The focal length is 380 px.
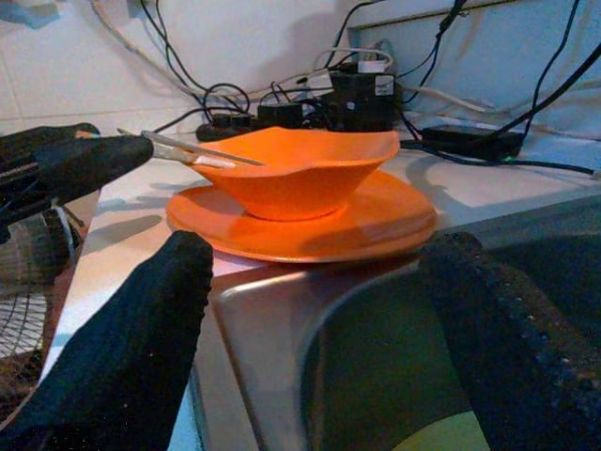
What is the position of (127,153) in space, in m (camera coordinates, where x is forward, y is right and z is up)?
(0.242, -0.110, 0.042)

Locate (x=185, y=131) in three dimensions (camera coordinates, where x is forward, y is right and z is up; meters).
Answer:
(0.805, -0.241, 0.188)

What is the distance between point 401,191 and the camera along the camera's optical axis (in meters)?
0.357

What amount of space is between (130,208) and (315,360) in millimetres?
279

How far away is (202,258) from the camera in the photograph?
9.1 centimetres

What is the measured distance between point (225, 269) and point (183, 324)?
183mm

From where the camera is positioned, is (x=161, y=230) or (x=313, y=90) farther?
(x=313, y=90)

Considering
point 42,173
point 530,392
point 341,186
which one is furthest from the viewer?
point 341,186

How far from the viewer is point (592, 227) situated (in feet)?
1.024

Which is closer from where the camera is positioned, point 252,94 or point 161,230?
point 161,230

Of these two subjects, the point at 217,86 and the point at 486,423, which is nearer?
the point at 486,423

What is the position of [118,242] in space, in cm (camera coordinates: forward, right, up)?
(31.5, -15.0, -2.0)

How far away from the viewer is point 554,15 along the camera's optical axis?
1.387 feet

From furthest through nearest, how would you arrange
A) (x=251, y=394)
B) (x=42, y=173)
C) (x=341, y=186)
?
(x=341, y=186) → (x=42, y=173) → (x=251, y=394)

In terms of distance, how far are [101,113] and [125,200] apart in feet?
1.427

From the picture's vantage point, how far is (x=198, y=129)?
71.0 cm

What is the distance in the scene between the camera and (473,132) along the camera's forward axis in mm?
536

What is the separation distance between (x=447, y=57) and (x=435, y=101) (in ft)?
0.238

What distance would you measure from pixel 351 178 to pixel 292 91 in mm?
610

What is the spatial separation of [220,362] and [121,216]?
0.800ft

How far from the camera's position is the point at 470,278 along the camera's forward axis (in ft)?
0.262

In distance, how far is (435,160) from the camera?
521 millimetres

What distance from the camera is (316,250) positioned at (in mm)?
255
